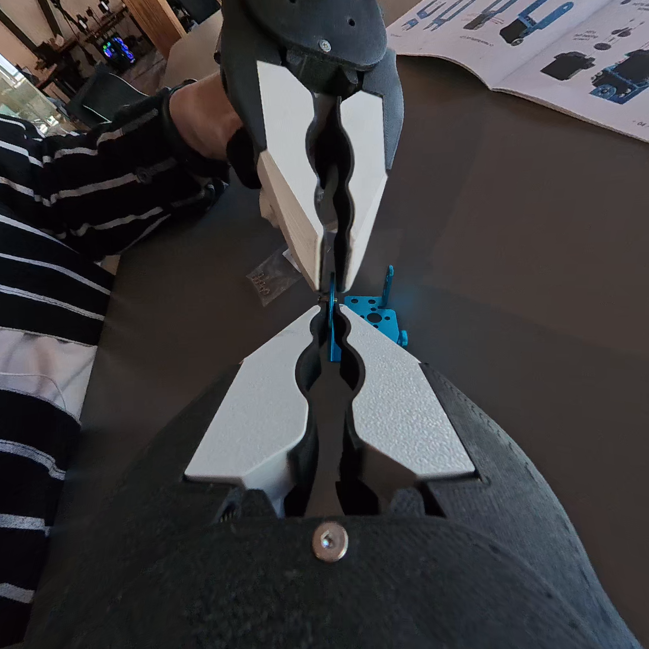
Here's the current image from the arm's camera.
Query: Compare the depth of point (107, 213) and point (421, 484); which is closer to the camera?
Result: Point (421, 484)
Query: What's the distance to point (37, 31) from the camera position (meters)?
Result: Around 5.008 metres
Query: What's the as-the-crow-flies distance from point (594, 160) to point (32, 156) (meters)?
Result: Around 0.405 metres
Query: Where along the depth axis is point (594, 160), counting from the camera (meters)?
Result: Around 0.164 metres
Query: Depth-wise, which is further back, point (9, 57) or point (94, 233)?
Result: Point (9, 57)
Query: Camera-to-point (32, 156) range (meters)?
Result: Around 0.261 metres
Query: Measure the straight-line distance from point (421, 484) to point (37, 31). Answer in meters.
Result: Around 8.063 metres
